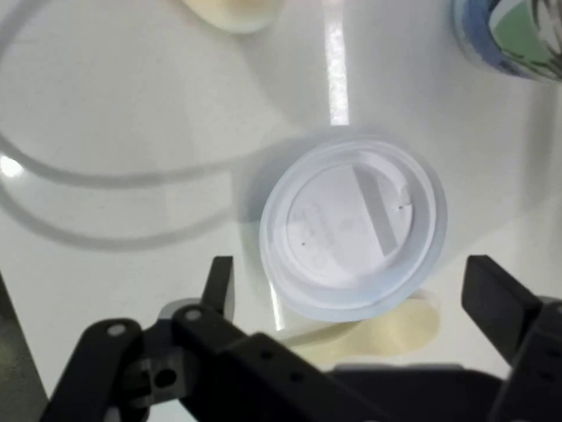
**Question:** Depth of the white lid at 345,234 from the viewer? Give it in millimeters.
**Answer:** Somewhere near 221 millimetres.

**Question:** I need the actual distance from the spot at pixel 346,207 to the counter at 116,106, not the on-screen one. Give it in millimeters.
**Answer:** 117 millimetres

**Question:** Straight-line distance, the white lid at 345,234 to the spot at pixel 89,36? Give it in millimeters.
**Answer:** ~146 millimetres

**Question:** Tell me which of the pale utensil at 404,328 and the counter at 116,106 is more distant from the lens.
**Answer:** That's the pale utensil.

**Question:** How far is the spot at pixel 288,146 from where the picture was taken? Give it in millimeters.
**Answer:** About 202 millimetres.

